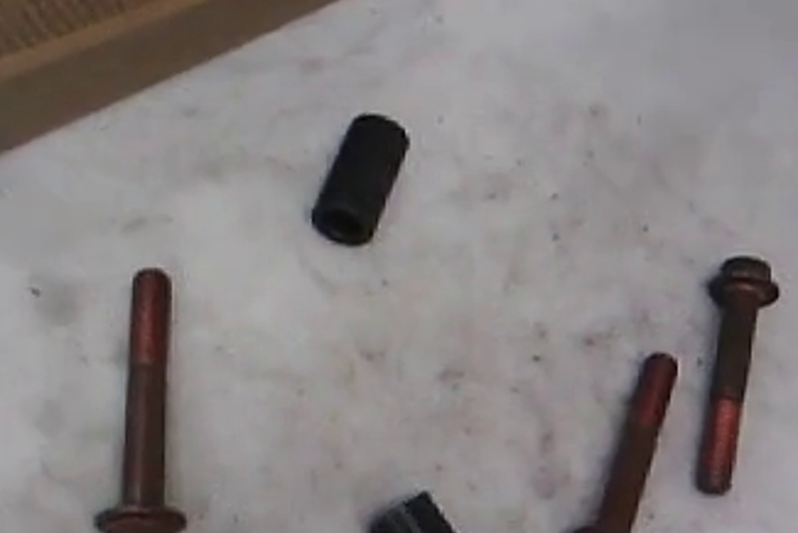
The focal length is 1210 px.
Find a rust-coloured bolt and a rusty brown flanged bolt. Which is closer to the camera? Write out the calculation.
Rust-coloured bolt: at (745, 286), depth ≈ 36.0 cm
Rusty brown flanged bolt: at (138, 531), depth ≈ 26.9 cm
Compare the depths: 26.9 < 36.0
Closer to the camera: rusty brown flanged bolt
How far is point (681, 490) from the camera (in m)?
0.339
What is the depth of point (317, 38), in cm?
35.3
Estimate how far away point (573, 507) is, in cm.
32.6
